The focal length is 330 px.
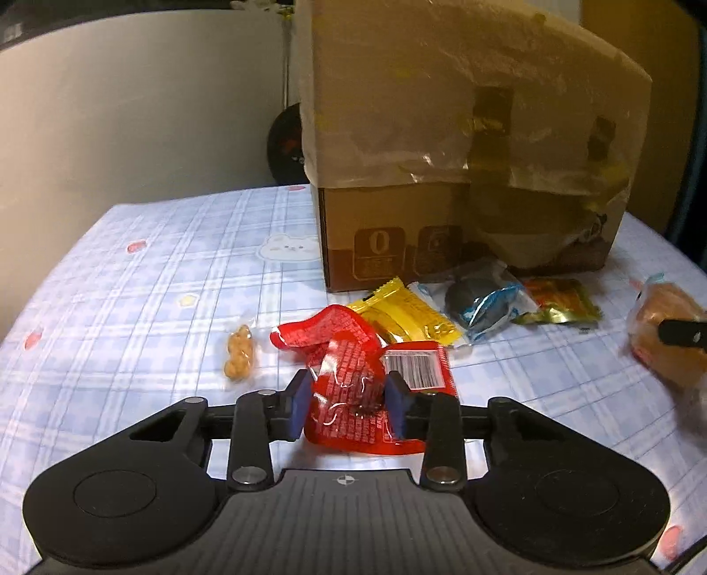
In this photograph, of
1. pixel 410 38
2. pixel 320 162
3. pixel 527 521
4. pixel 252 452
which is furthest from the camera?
pixel 320 162

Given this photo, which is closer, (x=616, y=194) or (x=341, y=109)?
(x=341, y=109)

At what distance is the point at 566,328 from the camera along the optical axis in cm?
22.5

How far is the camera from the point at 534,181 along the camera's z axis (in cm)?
20.7

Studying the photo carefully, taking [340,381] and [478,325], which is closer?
[340,381]

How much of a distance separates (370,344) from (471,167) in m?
0.14

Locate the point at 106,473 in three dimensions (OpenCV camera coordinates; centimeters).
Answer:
(-5.2, 3.6, 5.0)

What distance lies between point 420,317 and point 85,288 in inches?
13.36

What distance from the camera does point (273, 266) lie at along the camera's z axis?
0.30 m

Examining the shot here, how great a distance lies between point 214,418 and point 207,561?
0.06 metres

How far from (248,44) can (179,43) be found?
36.7 centimetres

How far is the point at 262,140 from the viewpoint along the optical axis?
133.9 centimetres

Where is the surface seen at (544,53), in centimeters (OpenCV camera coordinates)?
(12.6, -16.2, 14.0)

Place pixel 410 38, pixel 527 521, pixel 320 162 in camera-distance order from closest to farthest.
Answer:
pixel 527 521 → pixel 410 38 → pixel 320 162

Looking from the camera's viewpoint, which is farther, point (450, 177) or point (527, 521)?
point (450, 177)

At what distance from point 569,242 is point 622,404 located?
138 millimetres

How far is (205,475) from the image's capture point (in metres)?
0.06

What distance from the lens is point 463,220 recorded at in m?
0.23

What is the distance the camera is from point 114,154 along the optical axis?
0.76 meters

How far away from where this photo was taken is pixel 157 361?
206 millimetres

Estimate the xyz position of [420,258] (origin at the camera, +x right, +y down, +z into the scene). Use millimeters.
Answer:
(54, -35, 252)

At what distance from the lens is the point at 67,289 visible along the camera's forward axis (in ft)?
0.91

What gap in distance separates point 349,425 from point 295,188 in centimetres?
39.1
